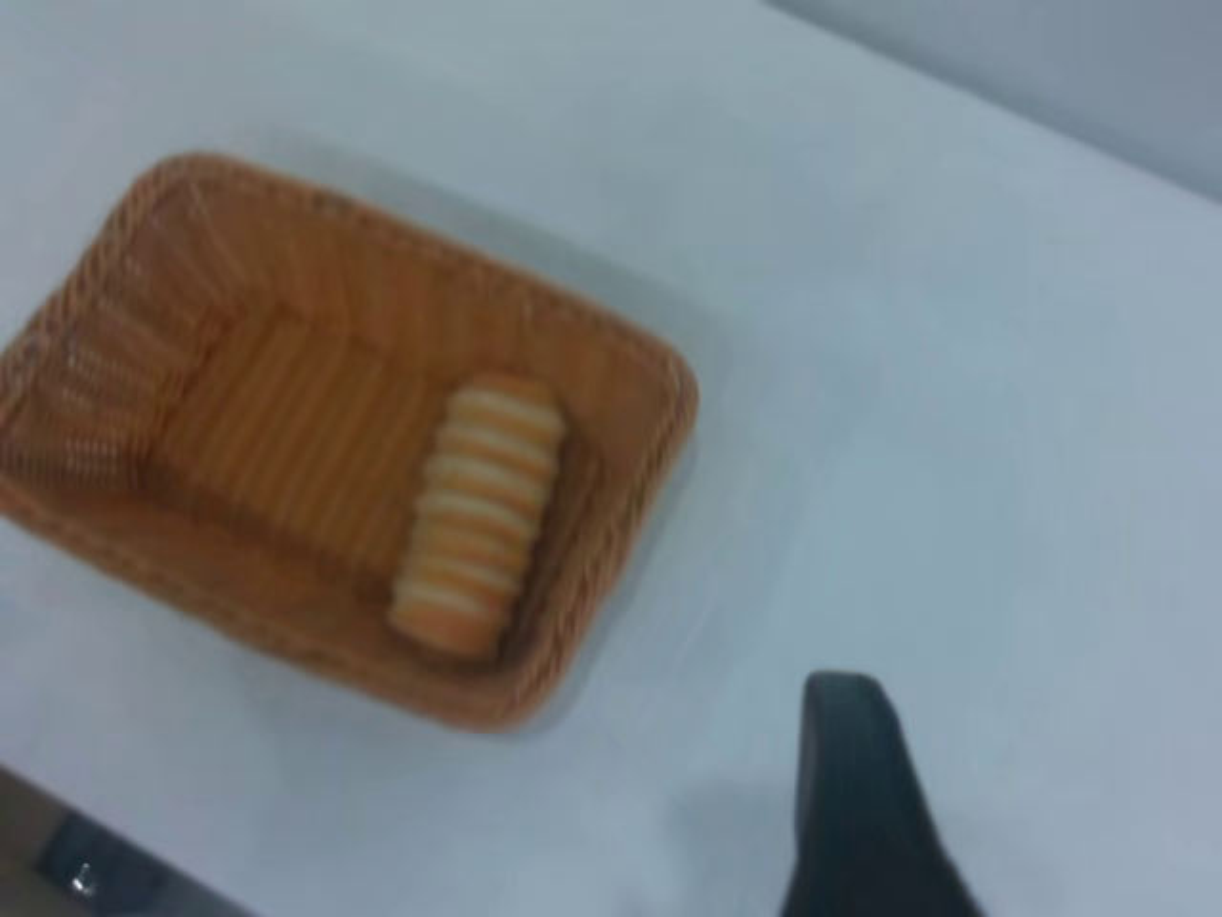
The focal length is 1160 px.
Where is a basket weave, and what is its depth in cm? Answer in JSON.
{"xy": [222, 400], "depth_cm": 61.7}
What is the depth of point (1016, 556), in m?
0.592
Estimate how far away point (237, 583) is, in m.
0.541
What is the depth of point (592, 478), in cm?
59.8
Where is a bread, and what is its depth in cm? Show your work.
Location: (489, 469)
Edge pixels: (437, 648), (518, 378)
Span in pixels = √((518 − 437)² + (648 − 378)²) = 282 px
Physical span ≈ 13.9 cm
Distance = focal length × physical span / span in pixels = 1160 × 13.9 / 282 = 57.2 cm
